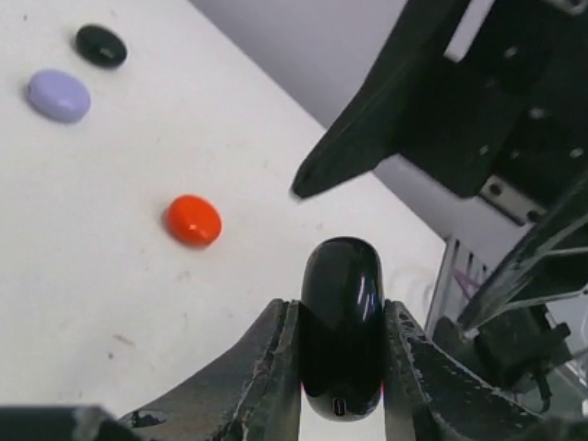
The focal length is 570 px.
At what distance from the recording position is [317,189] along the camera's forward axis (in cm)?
20.5

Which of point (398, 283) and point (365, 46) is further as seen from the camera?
point (365, 46)

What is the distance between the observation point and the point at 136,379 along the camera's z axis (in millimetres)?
384

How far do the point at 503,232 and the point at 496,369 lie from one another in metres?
0.352

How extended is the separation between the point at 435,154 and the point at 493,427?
0.616ft

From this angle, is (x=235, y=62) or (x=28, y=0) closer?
(x=28, y=0)

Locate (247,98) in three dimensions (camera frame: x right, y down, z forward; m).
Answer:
(-0.057, -0.151, 0.719)

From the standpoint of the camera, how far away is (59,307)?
0.386 m

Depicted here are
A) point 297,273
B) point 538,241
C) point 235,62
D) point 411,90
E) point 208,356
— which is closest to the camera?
point 538,241

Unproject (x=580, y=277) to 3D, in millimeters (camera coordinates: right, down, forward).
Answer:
(111, 22, 210)

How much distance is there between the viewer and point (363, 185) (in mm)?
766

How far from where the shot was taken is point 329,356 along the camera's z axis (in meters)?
0.132

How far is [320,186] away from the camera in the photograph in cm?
20.6

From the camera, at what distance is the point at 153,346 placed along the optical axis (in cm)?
40.9

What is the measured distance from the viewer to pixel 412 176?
82.1cm

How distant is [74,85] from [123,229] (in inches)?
5.56

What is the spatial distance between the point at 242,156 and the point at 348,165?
0.432 meters

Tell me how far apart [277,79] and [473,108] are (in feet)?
2.093

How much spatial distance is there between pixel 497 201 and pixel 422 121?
47 millimetres

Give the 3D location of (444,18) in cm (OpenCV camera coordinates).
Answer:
(5.4, -7.2, 20.0)

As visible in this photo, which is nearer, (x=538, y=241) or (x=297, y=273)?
(x=538, y=241)

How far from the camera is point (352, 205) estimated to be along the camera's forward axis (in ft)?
2.345

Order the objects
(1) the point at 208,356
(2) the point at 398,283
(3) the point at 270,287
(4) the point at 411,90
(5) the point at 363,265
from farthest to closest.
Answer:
1. (2) the point at 398,283
2. (3) the point at 270,287
3. (1) the point at 208,356
4. (4) the point at 411,90
5. (5) the point at 363,265
